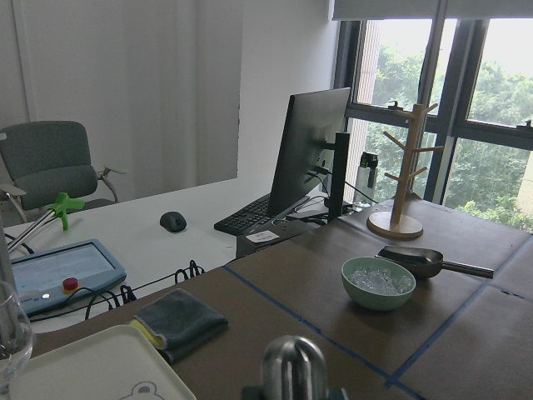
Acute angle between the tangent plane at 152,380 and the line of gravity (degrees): 89 degrees
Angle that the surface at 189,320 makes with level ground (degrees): 4 degrees
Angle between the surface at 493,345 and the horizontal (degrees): 0 degrees
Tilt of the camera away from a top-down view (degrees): 69 degrees
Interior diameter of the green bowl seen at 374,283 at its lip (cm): 12.7 cm
